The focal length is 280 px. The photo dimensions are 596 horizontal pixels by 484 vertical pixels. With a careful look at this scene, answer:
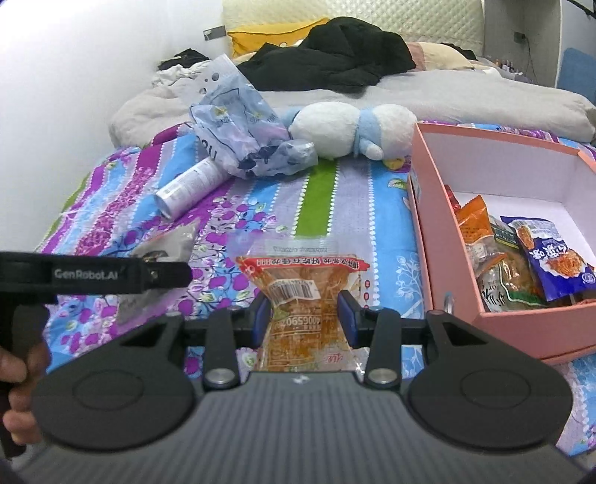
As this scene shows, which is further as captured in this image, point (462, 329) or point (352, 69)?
point (352, 69)

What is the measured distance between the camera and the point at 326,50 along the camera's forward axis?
77.5cm

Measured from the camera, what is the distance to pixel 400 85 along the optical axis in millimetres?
717

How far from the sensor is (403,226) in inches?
14.47

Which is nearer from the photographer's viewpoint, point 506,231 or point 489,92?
point 506,231

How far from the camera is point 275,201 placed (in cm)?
43.8

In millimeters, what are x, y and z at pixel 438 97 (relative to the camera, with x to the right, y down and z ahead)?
(353, -346, 597)

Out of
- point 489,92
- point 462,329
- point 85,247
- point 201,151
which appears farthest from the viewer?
point 489,92

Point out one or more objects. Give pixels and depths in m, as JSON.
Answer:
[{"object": "grey packet", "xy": [168, 244], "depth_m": 0.209}, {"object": "pink box", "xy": [440, 238], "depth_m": 0.236}]

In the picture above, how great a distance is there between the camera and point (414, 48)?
3.033 feet

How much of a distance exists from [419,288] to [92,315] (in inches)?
16.79

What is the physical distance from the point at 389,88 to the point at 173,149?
61.6 cm

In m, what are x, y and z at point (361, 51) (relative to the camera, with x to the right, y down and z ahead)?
(0.196, -0.594, 0.765)

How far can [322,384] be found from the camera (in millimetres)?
54

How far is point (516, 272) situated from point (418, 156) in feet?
0.632

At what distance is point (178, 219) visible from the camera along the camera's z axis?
0.439m

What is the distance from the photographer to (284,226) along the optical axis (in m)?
0.395

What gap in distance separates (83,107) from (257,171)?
3.971ft
